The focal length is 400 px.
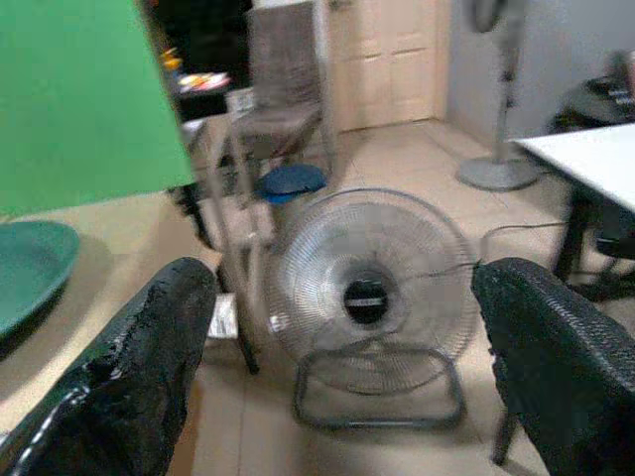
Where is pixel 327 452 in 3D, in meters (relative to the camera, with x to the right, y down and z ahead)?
(0.022, 0.452, 0.834)

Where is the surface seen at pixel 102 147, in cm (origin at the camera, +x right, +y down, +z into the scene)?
(-25.0, -10.3, 46.8)

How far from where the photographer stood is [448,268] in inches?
29.68

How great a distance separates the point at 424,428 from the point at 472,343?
275 millimetres

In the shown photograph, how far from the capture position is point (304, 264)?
0.796 meters

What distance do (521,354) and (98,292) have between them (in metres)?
0.325

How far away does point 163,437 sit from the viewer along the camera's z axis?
0.221 ft

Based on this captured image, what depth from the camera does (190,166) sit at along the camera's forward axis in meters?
0.493

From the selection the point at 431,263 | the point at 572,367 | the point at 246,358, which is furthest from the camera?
the point at 246,358

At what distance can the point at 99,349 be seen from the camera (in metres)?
0.063

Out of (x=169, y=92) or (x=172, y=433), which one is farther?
(x=169, y=92)

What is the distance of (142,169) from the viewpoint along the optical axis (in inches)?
19.05

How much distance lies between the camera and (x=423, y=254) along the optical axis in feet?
2.463

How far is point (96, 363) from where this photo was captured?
6.1 centimetres

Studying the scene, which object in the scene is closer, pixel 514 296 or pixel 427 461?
pixel 514 296

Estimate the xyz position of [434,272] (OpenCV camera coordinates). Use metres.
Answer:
(0.216, 0.069, 0.744)

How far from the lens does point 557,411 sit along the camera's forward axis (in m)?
0.069

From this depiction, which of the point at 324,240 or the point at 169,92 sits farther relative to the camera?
the point at 324,240

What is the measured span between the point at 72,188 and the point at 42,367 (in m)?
0.292

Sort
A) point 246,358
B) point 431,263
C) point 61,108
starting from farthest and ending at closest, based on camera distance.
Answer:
point 246,358 → point 431,263 → point 61,108

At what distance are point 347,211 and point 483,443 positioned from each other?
0.545m

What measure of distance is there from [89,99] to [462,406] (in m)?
0.887

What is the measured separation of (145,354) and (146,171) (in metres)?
0.467
